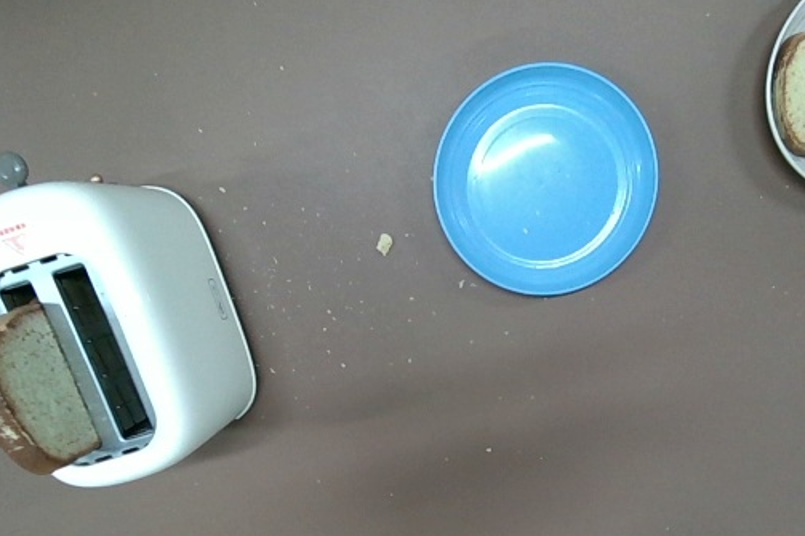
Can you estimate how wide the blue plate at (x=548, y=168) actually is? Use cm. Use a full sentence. The blue plate at (x=548, y=168) measures 19.8 centimeters across.
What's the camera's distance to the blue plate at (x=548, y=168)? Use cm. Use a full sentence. The distance from the camera to the blue plate at (x=548, y=168) is 56.0 centimeters.
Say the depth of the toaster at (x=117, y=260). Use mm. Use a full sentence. Along the camera's viewing axis, the toaster at (x=117, y=260) is 431 millimeters out.
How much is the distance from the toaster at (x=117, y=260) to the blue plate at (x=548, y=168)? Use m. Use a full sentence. Measured in 3D, the distance from the toaster at (x=117, y=260) to the blue plate at (x=548, y=168) is 0.361 meters.
